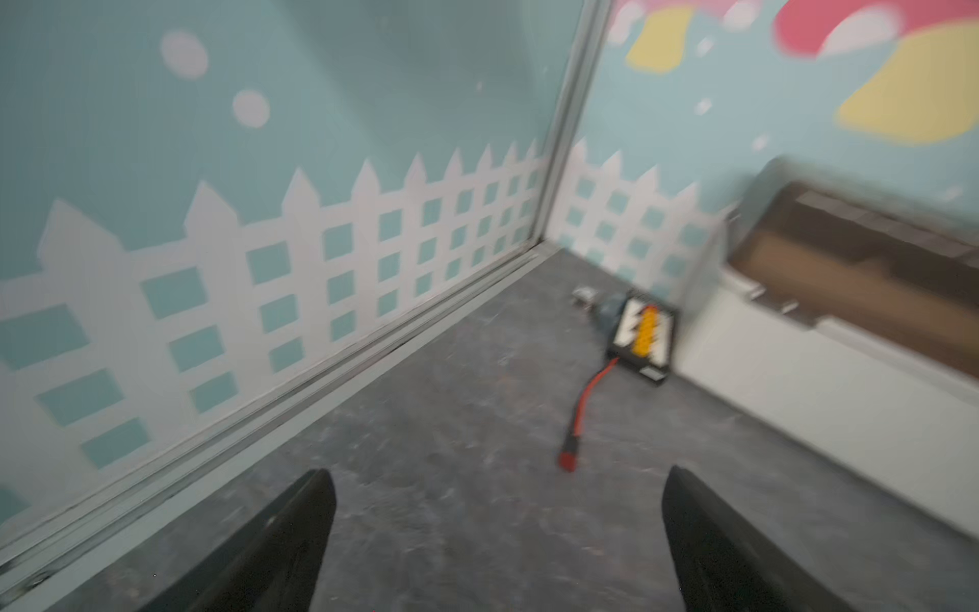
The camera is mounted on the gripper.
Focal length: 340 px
- Do you need to move left to be aligned with the brown lid @ [867, 268]? Return a boolean.
= false
- Robot, how far forward along the gripper's pointing direction is the brown lid @ [867, 268] from your fingertips? Give it in centimeters. Number only.
= 20.0
